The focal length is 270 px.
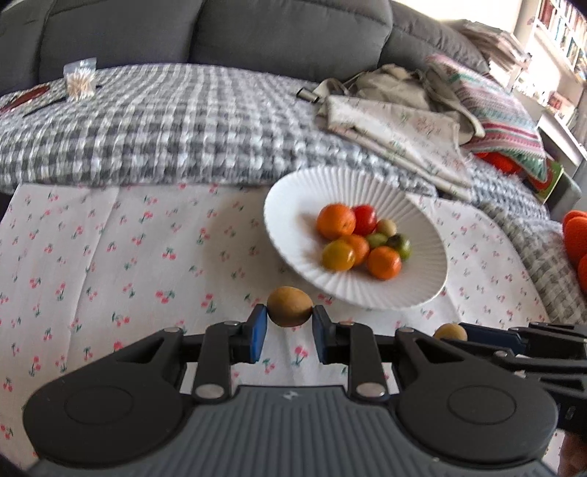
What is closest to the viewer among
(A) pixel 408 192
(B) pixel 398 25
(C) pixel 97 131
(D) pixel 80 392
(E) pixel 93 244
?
(D) pixel 80 392

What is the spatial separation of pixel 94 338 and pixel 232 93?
1.477ft

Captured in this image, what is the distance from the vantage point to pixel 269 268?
0.882ft

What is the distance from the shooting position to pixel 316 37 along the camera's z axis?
622 millimetres

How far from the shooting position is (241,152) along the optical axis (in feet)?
1.11

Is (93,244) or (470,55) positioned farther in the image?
(470,55)

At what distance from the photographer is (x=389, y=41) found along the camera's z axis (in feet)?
2.22

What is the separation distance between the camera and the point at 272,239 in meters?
0.24

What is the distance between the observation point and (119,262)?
23.4 centimetres

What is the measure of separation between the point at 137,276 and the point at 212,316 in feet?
0.28

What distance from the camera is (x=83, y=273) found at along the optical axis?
213 millimetres

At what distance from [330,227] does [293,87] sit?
49.8 centimetres

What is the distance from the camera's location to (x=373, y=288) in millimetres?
251

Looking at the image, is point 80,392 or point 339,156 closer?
point 80,392

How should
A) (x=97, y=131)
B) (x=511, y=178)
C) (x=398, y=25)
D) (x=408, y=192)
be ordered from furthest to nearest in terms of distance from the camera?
1. (x=398, y=25)
2. (x=511, y=178)
3. (x=408, y=192)
4. (x=97, y=131)

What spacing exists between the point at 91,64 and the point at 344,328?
0.61 m

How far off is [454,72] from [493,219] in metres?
0.44

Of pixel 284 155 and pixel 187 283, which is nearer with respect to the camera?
pixel 187 283

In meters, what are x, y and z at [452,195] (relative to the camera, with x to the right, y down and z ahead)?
(0.297, -0.093, 0.427)

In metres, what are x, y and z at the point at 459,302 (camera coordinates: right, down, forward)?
(0.213, 0.071, 0.290)

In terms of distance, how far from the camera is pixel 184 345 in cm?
8.5

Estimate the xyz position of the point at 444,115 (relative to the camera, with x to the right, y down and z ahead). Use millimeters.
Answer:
(358, -303, 504)

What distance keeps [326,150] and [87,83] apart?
0.48m
